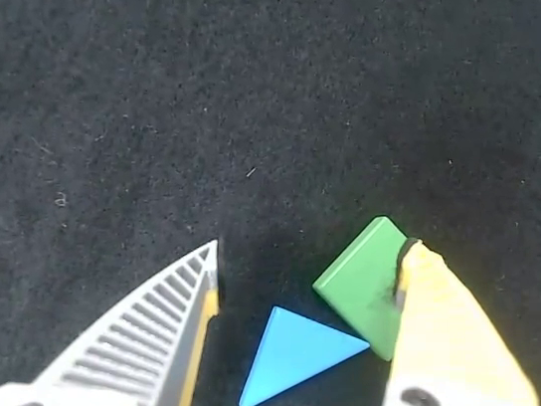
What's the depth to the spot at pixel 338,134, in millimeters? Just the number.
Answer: 165
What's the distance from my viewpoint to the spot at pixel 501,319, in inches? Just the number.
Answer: 6.8
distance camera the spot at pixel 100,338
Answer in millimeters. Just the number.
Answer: 90
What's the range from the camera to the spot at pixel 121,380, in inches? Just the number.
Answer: 3.2
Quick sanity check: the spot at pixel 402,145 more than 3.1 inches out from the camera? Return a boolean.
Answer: True
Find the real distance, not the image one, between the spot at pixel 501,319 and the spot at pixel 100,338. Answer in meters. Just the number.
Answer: 0.146
